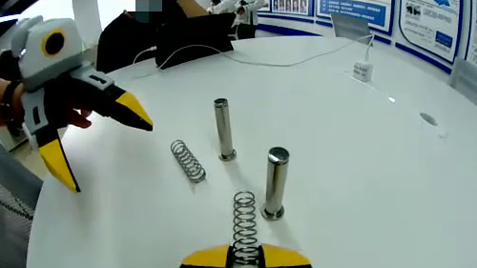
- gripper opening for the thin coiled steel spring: 17 millimetres
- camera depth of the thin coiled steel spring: 138 millimetres
